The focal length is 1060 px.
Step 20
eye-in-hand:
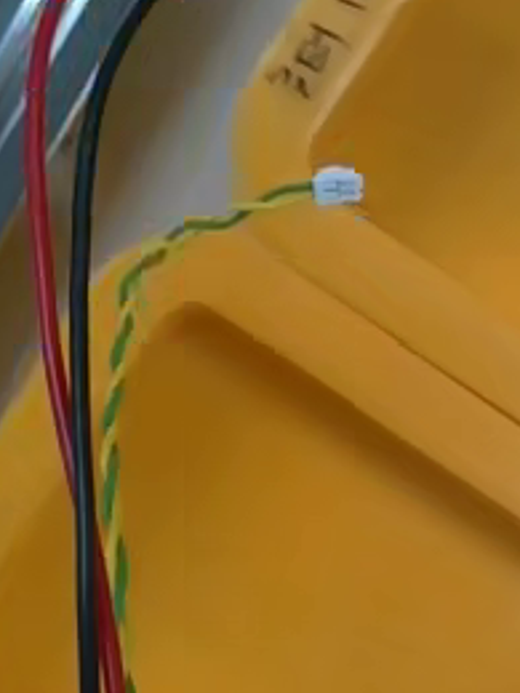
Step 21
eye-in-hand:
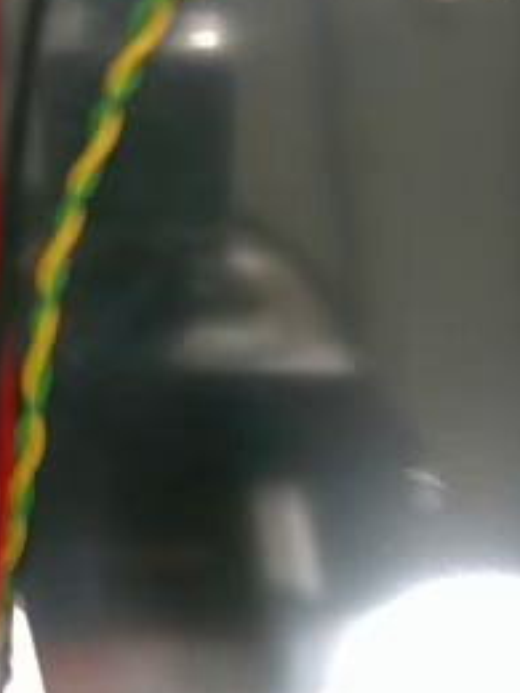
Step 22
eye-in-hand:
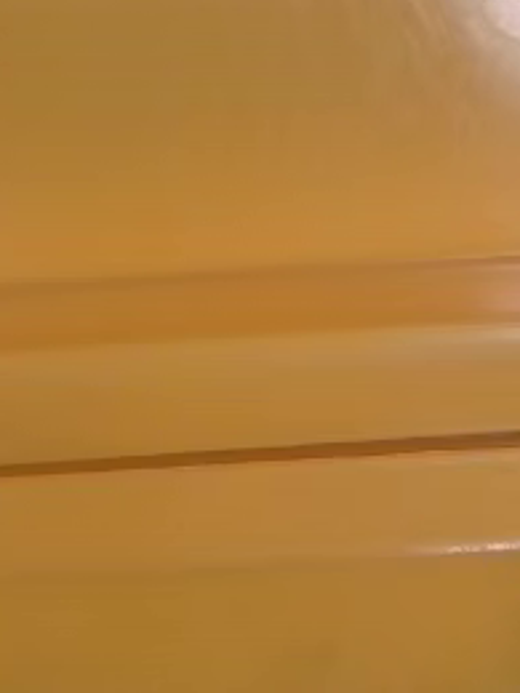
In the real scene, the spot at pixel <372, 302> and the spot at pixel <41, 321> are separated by 5.2cm, point to point.
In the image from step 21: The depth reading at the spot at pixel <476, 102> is 11.9cm.
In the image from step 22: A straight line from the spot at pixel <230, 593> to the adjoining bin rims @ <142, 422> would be 8.2cm long.
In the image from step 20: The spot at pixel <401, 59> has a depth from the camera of 27.6cm.
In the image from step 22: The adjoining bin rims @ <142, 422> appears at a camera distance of 13.8cm.
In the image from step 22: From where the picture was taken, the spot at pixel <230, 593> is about 20.9cm away.
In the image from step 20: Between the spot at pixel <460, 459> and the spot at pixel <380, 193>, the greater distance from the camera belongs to the spot at pixel <380, 193>.
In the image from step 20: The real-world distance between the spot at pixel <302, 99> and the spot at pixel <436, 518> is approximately 12.5cm.
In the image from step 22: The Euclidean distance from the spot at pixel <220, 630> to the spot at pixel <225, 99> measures 10.2cm.
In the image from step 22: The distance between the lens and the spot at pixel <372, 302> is 17.2cm.
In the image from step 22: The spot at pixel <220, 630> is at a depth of 20.9cm.
